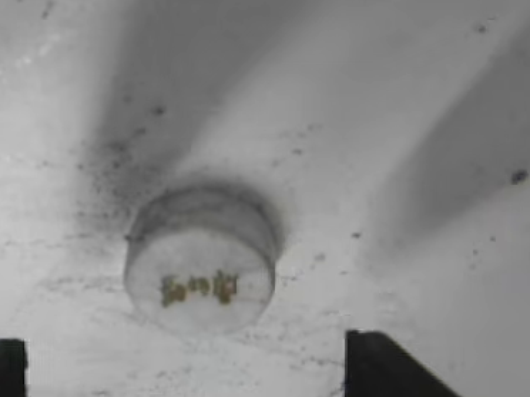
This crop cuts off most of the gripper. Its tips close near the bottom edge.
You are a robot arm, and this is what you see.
the small white cap at [203, 258] in-plane fingertip correction ... right by 0.003 m, then up by 0.018 m
distance camera to the small white cap at [203, 258] ... 0.127 m
